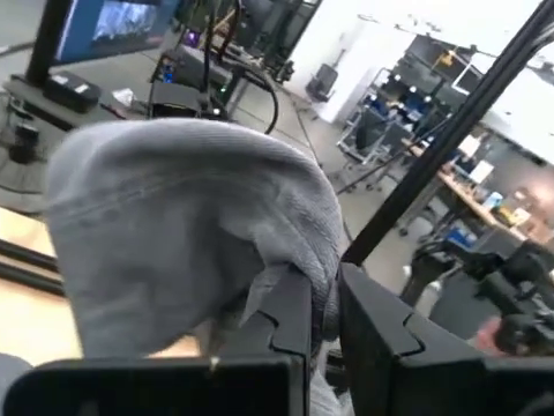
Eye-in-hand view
| dist the hat at (180,220) to the spot at (23,191) (mm) | 2147 |
| the hat at (180,220) camera depth (mm) | 121 |
| measured depth of the spot at (106,350) (mm) | 121 |
| the spot at (500,26) depth (from camera) (mm) | 4170 |
| the spot at (47,267) depth (mm) | 748 |
| 3D distance between the spot at (500,26) and the spot at (319,195) (mm) | 5207 |
